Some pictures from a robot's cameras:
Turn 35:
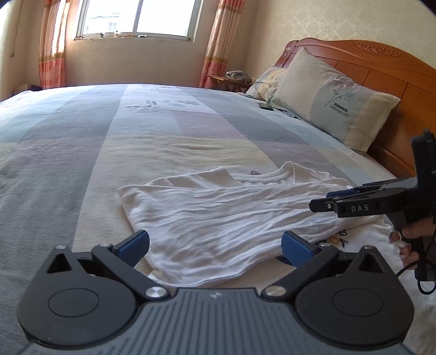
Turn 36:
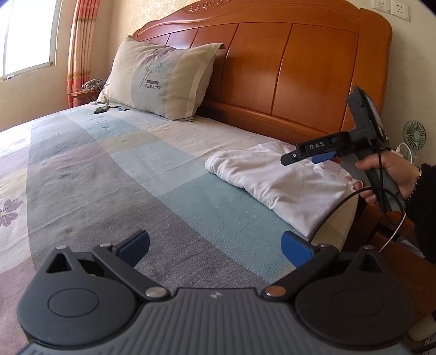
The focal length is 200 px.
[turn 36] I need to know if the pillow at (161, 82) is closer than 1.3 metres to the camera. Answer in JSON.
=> {"answer": true}
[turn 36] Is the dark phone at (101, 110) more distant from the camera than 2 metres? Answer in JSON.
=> {"answer": false}
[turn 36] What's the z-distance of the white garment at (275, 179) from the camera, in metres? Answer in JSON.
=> {"answer_m": 0.363}
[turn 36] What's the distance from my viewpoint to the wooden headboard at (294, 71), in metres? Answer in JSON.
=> {"answer_m": 0.582}
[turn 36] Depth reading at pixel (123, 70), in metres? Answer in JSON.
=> {"answer_m": 0.829}
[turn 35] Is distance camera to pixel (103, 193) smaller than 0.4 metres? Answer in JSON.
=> {"answer": true}
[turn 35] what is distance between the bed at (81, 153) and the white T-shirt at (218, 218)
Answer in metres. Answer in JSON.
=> {"answer_m": 0.271}
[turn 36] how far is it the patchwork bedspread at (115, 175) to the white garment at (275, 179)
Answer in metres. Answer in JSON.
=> {"answer_m": 0.329}
